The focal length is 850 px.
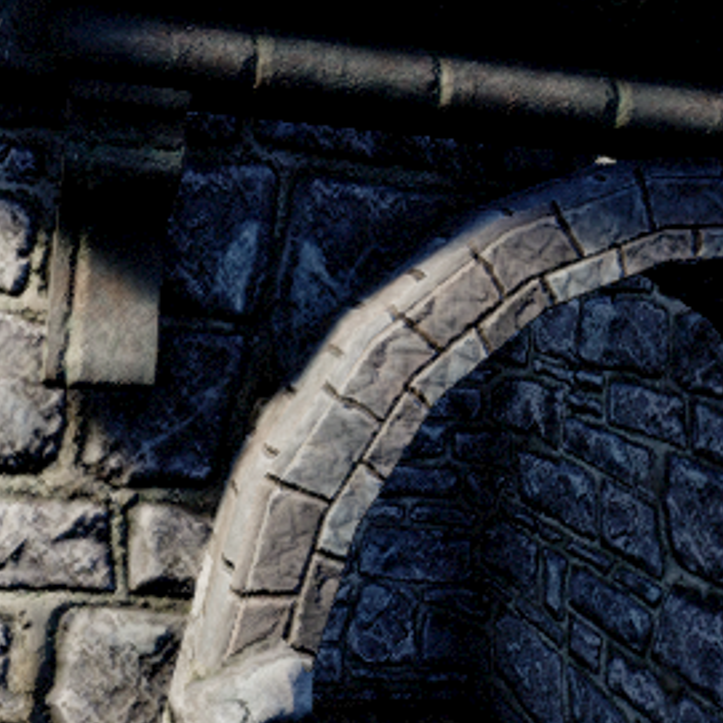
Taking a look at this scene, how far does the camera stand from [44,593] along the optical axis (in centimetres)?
258

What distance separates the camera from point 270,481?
98.2 inches

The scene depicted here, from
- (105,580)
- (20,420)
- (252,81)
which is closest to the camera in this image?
(252,81)

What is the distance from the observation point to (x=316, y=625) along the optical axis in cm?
262

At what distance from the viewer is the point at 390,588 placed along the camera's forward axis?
24.5 ft

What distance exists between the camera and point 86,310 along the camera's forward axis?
2.34 m

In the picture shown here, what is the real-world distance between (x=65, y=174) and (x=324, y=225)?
0.89 meters

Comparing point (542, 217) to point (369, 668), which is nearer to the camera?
point (542, 217)

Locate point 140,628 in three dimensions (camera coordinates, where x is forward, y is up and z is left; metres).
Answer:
(2.70, -0.78, 0.68)

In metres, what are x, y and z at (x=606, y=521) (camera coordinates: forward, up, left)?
(6.28, -0.94, -1.50)

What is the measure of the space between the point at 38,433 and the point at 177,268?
64cm

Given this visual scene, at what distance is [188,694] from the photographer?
2.60 metres

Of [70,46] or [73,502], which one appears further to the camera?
[73,502]

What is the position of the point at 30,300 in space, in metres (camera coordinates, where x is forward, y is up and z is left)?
(2.42, 0.17, 0.98)

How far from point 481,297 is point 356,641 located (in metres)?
5.35

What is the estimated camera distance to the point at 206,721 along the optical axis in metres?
2.54

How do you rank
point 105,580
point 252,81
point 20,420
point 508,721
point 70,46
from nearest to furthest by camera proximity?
point 70,46 → point 252,81 → point 20,420 → point 105,580 → point 508,721

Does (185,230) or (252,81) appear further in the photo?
(185,230)

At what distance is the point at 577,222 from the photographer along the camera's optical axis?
2.70 meters

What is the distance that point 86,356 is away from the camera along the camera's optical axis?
232 centimetres

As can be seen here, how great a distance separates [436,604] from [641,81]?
5.72 meters

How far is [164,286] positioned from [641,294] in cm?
406

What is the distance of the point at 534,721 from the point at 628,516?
1.92 meters
